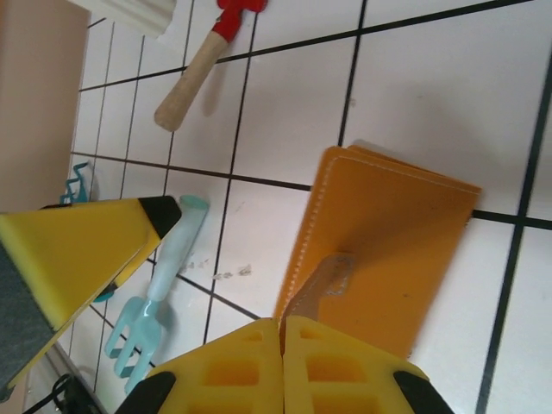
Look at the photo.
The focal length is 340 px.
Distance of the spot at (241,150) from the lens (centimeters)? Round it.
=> It's about 27 cm away.
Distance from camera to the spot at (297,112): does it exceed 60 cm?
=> No.
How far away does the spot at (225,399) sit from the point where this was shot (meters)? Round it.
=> Its depth is about 0.06 m.
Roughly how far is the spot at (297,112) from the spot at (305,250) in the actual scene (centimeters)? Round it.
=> 13 cm
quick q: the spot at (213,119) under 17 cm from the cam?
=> No.
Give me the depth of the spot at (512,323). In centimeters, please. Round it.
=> Depth: 15 cm.
